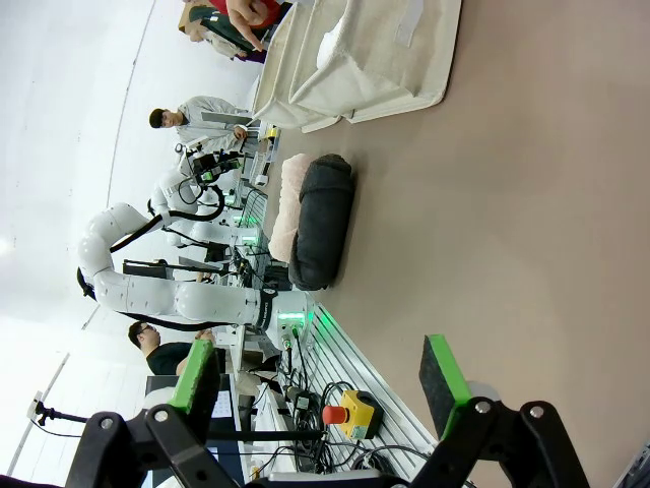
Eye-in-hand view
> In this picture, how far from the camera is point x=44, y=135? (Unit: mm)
Point x=44, y=135 sits about 3719 millimetres away.
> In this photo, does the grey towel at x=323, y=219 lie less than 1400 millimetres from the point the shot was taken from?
Yep.
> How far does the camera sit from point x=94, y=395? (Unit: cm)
Around 319.2 centimetres.
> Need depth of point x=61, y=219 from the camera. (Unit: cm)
Estimated at 399.6 centimetres.
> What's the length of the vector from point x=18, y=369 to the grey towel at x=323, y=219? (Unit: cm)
Somewhere around 444.4 centimetres.
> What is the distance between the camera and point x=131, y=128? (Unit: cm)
Around 421.3 centimetres.
